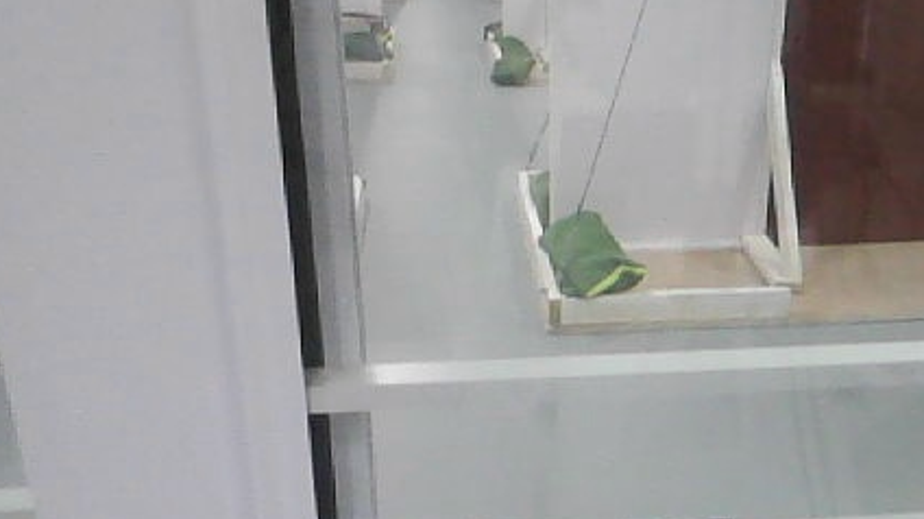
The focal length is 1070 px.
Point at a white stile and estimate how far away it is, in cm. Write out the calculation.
Pixel: (138, 400)
Edge pixels: (0, 356), (297, 325)
Apparent size = sqrt((297 - 0)**2 + (356 - 325)**2) = 299 px
Actual size ~ 7.9 cm
Depth = focal length * actual size / apparent size = 1070 * 7.9 / 299 = 28.3 cm
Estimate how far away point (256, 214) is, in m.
0.288
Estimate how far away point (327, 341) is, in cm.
32.3
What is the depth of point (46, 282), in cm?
28.7
